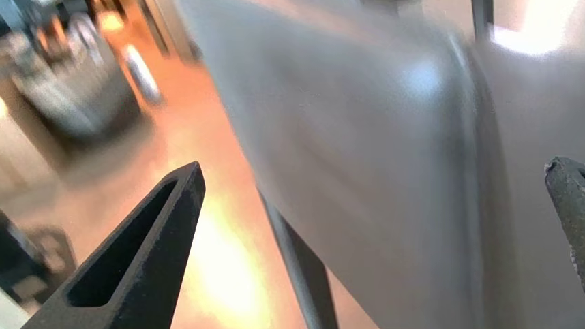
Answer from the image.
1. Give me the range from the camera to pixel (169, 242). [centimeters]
10.0 cm
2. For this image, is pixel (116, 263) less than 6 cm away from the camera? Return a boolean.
False
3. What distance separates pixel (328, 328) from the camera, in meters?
0.697 m
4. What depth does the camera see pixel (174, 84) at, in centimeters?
222.7 cm
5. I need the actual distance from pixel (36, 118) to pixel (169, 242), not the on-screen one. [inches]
80.8 in
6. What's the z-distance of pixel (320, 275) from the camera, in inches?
25.3 in
